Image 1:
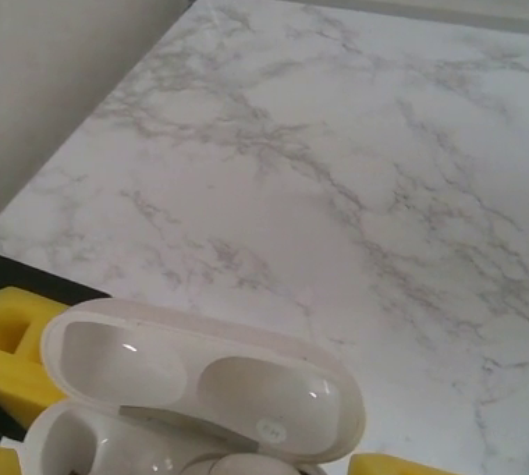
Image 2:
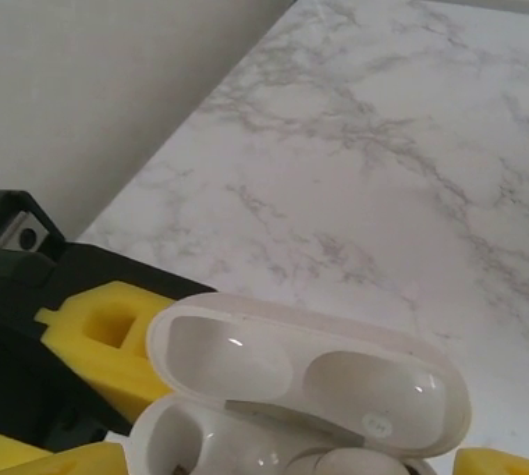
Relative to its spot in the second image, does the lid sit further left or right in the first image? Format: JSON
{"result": "left"}
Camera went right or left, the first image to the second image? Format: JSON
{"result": "left"}
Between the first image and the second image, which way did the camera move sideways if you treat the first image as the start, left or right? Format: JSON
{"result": "left"}
